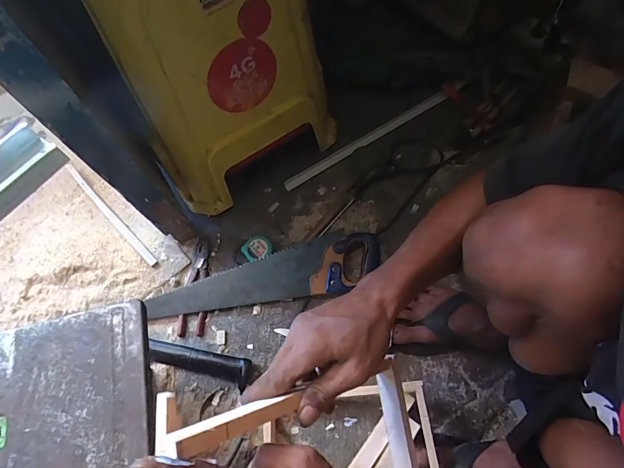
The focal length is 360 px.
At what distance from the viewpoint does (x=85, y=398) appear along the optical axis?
406mm

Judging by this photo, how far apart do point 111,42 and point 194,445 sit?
457mm

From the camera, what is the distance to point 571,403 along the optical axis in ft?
1.337

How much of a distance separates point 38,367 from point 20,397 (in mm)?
34

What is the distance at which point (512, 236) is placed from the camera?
261mm

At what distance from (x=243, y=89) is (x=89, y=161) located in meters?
0.248

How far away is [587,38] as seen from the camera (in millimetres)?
867

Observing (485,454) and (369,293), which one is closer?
(369,293)

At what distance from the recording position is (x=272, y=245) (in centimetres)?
70.8

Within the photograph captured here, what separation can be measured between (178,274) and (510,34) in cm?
98.1

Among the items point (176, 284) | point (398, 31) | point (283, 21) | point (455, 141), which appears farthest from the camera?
point (398, 31)

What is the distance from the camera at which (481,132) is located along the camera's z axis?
80.7 cm

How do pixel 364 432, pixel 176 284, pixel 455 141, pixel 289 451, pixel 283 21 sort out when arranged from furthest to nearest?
pixel 455 141 > pixel 176 284 > pixel 364 432 > pixel 283 21 > pixel 289 451

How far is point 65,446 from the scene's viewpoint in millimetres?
387

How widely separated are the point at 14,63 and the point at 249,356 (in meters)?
0.515

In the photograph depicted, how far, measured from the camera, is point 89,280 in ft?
2.270

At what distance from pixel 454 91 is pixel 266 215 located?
0.544 meters

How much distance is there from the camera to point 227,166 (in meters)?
0.655

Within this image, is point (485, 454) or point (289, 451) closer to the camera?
point (289, 451)

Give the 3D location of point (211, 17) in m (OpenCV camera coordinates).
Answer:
(-0.128, -0.276, 0.460)

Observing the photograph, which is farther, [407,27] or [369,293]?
[407,27]

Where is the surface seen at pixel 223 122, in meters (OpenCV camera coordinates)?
(-0.145, -0.182, 0.591)

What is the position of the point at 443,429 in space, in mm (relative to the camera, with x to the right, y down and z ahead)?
(214, 319, 587)
